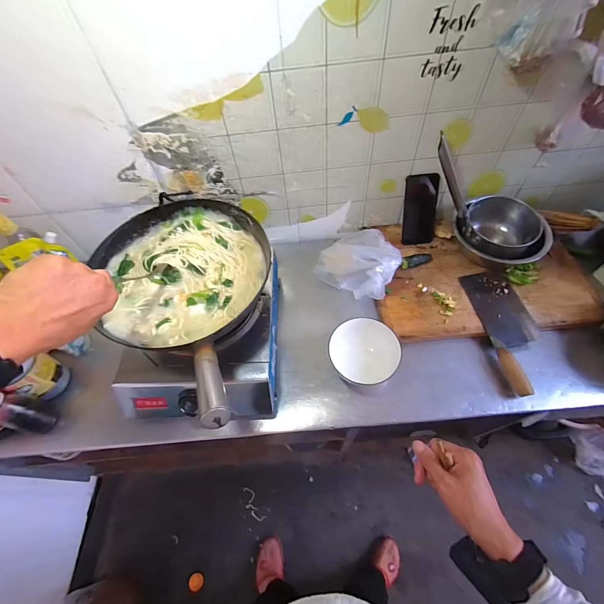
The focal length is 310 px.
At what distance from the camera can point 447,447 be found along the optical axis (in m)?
0.400

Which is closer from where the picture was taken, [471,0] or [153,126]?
[471,0]

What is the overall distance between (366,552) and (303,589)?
0.782 ft

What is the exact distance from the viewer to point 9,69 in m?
0.513

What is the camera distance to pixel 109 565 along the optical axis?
3.557 feet

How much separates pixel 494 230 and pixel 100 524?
1616 millimetres

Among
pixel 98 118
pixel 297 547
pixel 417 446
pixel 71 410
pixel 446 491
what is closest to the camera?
pixel 446 491

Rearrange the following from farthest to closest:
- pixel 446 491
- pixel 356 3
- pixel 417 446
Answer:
pixel 356 3 > pixel 417 446 > pixel 446 491

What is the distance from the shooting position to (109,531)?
112.2 cm

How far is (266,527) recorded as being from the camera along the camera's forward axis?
110.9 centimetres

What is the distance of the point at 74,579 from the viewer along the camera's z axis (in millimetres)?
1030

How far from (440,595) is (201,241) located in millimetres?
1292

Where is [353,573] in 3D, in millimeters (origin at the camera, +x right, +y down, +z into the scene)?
(170, 891, 1011)

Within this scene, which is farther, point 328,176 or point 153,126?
point 328,176

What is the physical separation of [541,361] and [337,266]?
0.476m

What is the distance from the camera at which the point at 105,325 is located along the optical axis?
1.635 feet

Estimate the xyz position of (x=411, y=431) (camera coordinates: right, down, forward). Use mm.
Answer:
(443, 527, 1249)

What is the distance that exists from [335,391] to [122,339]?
15.78 inches

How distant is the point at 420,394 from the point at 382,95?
0.584m

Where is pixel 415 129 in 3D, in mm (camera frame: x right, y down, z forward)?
(234, -354, 631)

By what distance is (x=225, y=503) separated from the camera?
3.785ft

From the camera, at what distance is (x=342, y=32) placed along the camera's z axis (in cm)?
49.4

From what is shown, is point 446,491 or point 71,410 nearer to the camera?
point 446,491
